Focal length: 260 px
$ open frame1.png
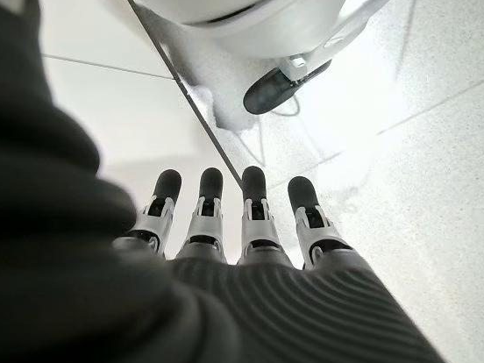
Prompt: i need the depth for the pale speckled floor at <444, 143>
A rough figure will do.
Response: 507 mm

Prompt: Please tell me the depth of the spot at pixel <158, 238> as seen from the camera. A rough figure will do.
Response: 95 mm

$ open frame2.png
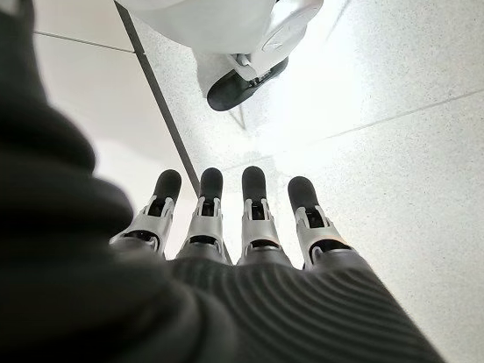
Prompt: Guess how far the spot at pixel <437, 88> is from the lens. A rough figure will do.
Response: 517 mm

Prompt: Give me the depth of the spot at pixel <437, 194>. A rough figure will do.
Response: 576 mm

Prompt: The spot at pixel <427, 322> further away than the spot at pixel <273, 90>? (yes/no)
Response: yes

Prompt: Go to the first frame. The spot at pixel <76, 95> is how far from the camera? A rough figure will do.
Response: 254 mm

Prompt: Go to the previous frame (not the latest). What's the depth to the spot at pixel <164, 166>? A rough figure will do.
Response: 342 mm

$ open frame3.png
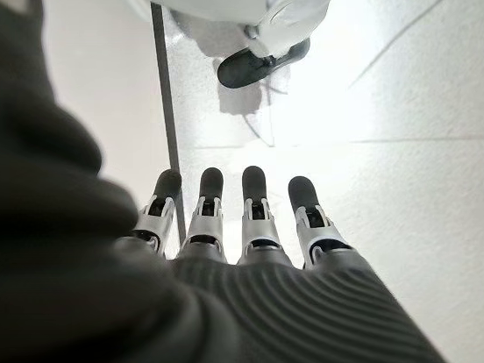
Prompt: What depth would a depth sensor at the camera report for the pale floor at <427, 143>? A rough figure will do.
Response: 515 mm

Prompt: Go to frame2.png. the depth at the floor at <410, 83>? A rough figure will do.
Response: 520 mm

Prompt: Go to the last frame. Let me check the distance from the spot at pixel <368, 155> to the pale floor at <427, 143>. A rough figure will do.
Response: 97 mm

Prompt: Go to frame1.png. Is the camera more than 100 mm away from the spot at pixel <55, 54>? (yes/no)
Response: yes

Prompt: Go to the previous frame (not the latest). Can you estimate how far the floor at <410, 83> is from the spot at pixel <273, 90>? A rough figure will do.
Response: 245 mm

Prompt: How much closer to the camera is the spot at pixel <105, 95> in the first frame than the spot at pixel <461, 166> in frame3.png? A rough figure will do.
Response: 214 mm

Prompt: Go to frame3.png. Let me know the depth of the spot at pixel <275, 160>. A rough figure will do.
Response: 573 mm

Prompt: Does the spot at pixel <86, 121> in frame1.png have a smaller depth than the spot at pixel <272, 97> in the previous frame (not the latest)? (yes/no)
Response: yes

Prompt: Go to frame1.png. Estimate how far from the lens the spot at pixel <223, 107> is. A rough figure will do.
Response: 592 mm

